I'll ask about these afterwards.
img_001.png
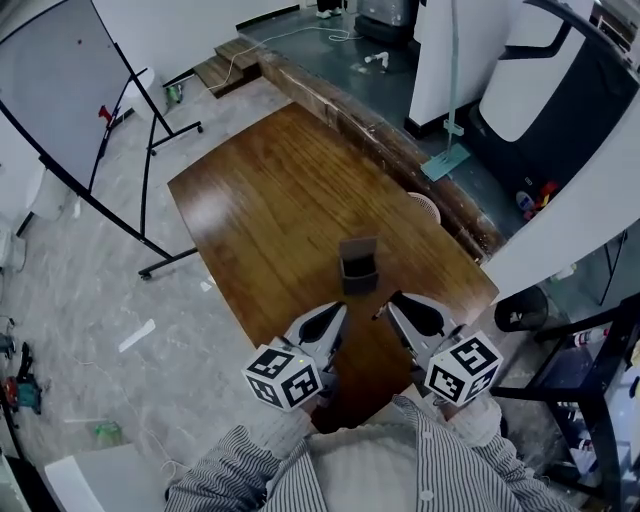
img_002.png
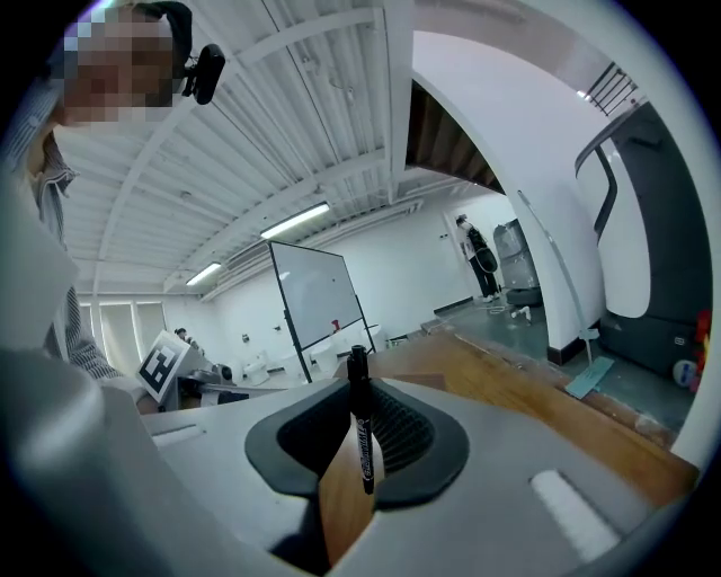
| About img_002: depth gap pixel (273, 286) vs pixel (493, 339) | 2.46m. |
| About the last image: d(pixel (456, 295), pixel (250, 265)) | 4.37m. |
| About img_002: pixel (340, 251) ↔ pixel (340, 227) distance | 0.55m. |
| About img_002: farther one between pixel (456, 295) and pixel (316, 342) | Pixel (456, 295). |
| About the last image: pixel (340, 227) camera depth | 3.21m. |
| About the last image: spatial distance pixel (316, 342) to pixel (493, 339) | 1.59m. |
